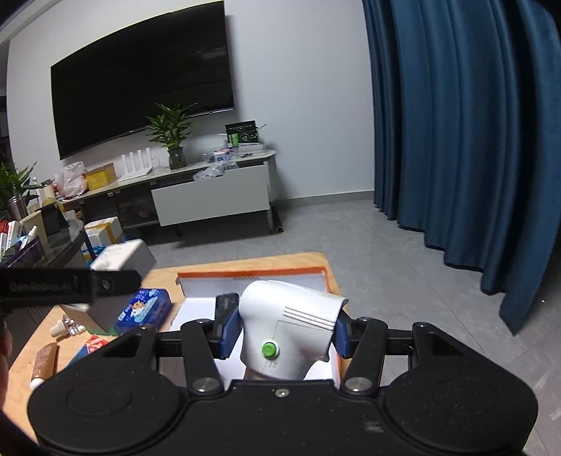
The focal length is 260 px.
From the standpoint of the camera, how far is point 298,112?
5.082ft

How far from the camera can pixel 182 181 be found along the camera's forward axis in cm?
133.5

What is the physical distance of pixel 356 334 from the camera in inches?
3.89

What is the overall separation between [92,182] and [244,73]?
4.069ft

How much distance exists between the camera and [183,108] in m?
1.388

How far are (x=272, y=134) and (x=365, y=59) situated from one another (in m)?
0.849

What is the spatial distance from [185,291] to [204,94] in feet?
4.788

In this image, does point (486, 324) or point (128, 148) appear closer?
point (486, 324)

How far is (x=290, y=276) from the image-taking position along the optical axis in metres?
0.379

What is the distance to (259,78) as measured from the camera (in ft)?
4.676

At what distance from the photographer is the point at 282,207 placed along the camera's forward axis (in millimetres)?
1874

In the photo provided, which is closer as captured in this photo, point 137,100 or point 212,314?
point 212,314

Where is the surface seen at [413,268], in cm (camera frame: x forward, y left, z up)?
(107.4, -58.7, -9.6)

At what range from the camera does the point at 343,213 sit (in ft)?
5.620

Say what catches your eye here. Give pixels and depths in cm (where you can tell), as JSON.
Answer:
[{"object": "white box", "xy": [119, 258], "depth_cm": 16.9}, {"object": "blue tin", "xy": [144, 310], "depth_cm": 33.7}, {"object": "clear bottle", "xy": [68, 328]}, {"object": "round green button", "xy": [268, 349], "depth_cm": 11.6}, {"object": "orange-rimmed tray", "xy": [252, 275]}]

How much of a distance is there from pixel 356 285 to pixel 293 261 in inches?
24.59

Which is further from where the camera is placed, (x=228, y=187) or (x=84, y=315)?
(x=228, y=187)

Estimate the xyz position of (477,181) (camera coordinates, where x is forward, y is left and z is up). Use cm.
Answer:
(81.5, -78.5, 26.7)
